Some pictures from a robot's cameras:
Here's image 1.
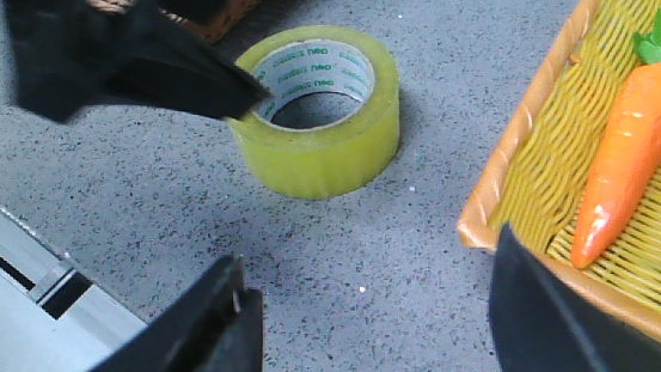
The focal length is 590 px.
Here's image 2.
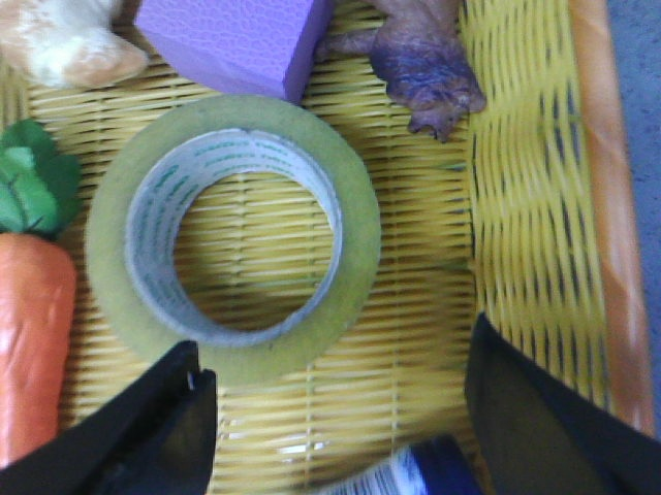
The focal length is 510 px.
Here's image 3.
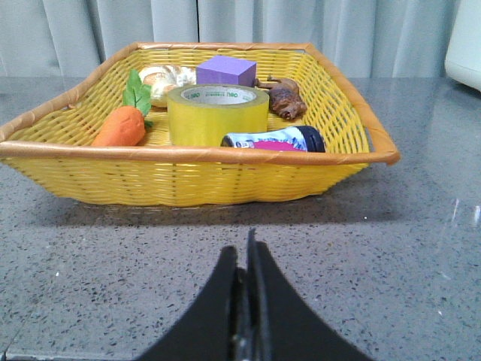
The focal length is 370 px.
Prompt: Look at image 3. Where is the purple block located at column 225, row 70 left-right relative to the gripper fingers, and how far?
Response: 0.8 inches left

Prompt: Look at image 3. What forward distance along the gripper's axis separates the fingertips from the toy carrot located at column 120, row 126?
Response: 10.3 inches

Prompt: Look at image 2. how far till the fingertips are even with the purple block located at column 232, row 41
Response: 4.3 inches

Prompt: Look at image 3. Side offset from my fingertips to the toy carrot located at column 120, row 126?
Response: 4.8 inches left

